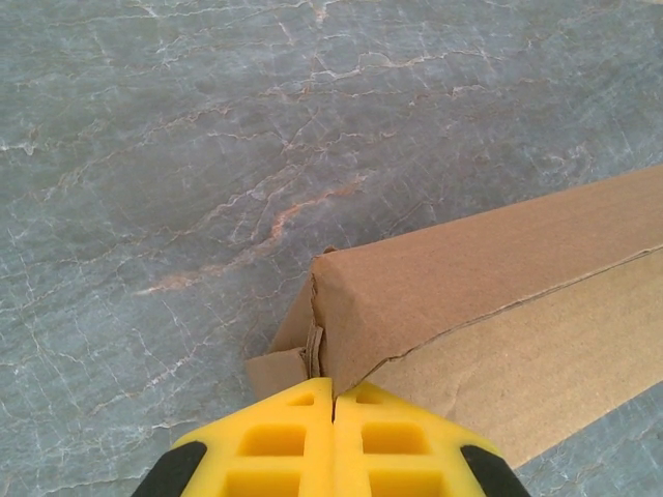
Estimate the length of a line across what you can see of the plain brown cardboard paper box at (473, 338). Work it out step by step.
Physical span ≈ 7.6 cm
Edge pixels: (443, 224), (502, 448)
Apparent span = √((502 - 443)² + (448 - 224)²) = 232 px
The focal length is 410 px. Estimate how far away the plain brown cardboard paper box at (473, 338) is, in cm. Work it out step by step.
Depth = focal length × physical span / apparent span = 410 × 7.6 / 232 = 13.4 cm
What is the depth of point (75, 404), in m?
0.223
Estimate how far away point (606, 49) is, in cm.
46.1
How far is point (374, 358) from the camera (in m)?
0.077
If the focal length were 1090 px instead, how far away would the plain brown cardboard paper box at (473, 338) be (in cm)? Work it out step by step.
Depth = focal length × physical span / apparent span = 1090 × 7.6 / 232 = 35.7 cm
